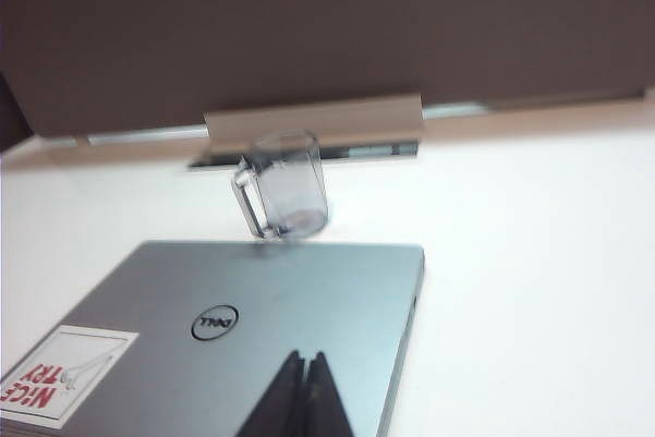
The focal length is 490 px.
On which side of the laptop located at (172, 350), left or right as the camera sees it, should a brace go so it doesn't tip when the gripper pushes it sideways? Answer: left
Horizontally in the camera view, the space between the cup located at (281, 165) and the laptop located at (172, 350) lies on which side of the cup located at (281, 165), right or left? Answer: left
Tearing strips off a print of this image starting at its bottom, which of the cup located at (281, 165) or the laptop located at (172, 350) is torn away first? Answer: the laptop
